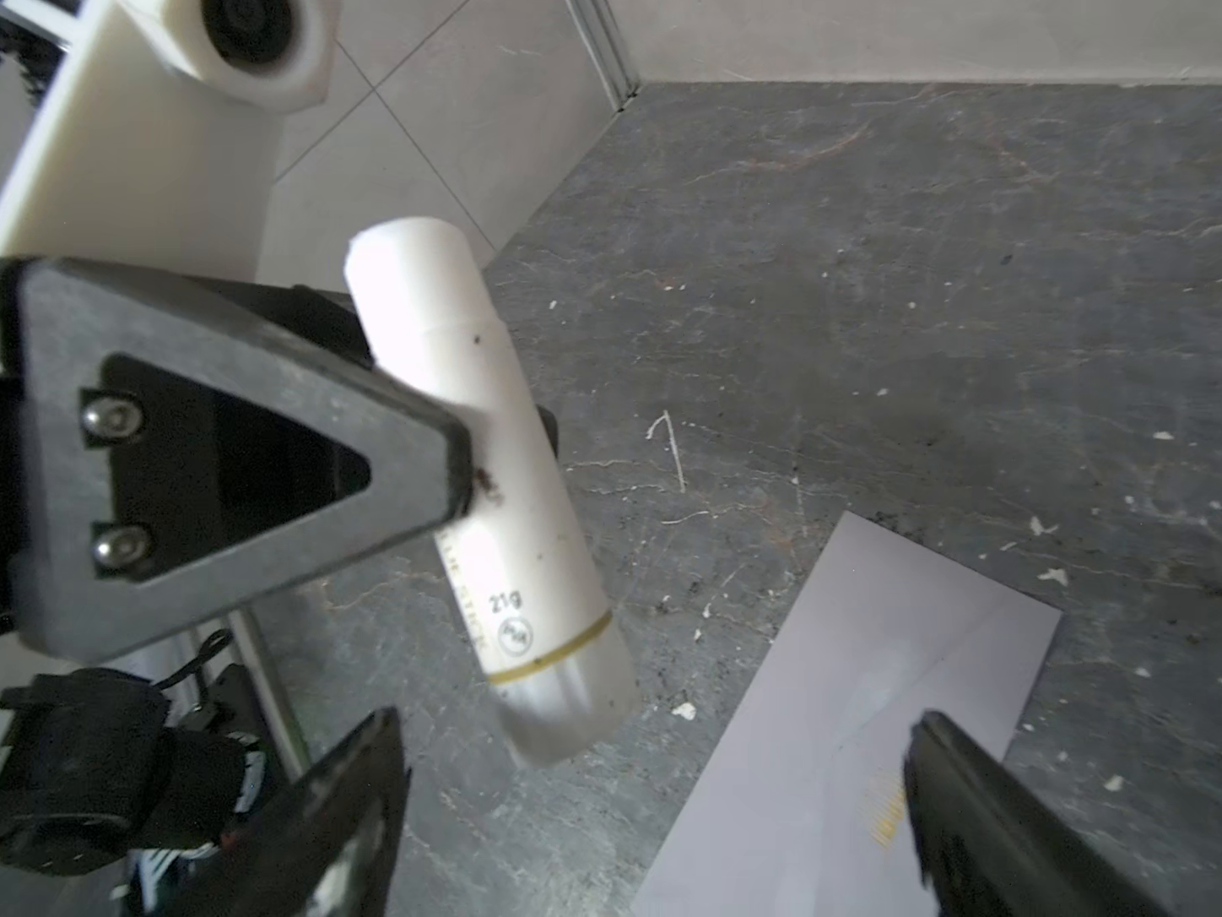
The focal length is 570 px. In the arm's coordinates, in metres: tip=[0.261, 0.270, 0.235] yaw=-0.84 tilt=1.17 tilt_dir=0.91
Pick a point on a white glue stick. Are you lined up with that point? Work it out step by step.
White glue stick: pixel (490, 501)
Spot straight below the gripper: (839, 832)
Offset right in the picture ≈ -0.018 m
Offset up in the picture ≈ 0.029 m
Picture right, in the arm's axes = (cos(yaw), sin(yaw)) = (cos(-0.84), sin(-0.84)) = (0.667, -0.745)
Picture up, in the arm's axes = (-sin(yaw), cos(yaw)) = (0.745, 0.667)
Move = offset right × picture right + offset up × picture up = -0.018 × (0.667, -0.745) + 0.029 × (0.745, 0.667) = (0.010, 0.033) m
Goal = tip + move = (0.261, 0.270) + (0.010, 0.033) = (0.271, 0.303) m
Distance to move = √(0.010² + 0.033²) = 0.034 m
Lined up (within 0.02 m)? 0.034 ≥ 0.02, so no
